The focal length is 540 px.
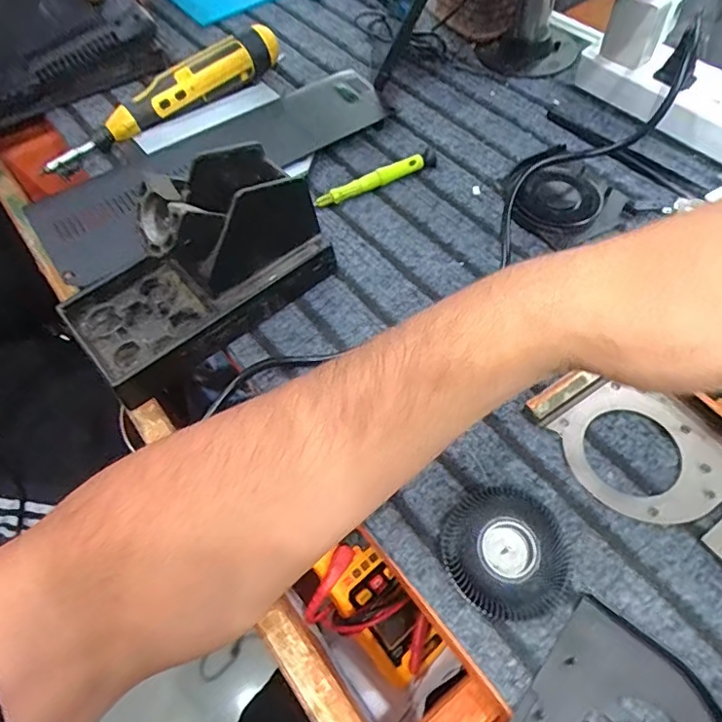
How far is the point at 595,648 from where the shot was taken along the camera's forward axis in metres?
0.240

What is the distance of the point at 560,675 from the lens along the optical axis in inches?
9.26

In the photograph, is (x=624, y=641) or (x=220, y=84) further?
(x=220, y=84)

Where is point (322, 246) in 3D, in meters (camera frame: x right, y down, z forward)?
(-0.025, -0.074, 0.349)

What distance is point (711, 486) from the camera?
0.277 m

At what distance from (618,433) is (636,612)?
3.58 inches

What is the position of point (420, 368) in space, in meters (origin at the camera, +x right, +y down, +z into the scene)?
(0.022, 0.003, 0.196)

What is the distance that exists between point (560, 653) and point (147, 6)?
0.628 m

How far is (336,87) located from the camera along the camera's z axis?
0.458m

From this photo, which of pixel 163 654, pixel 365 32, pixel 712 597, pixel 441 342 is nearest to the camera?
pixel 441 342

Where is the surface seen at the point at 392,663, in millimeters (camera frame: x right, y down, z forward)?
(20, 195, 348)

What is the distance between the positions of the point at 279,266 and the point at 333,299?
0.137ft

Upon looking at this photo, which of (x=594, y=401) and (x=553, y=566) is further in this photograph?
(x=594, y=401)

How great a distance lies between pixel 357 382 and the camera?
0.203 m

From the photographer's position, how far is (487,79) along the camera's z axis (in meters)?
0.489

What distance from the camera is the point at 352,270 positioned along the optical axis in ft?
1.212

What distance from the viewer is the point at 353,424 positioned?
202 mm

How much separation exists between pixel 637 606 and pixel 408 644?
6.30 inches

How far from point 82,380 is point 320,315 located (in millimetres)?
315

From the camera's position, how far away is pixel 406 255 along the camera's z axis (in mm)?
377

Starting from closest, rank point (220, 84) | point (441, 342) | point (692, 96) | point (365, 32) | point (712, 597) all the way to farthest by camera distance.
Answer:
point (441, 342) → point (712, 597) → point (692, 96) → point (220, 84) → point (365, 32)

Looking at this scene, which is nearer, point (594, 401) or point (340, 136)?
point (594, 401)

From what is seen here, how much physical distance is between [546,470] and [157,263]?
26.9cm
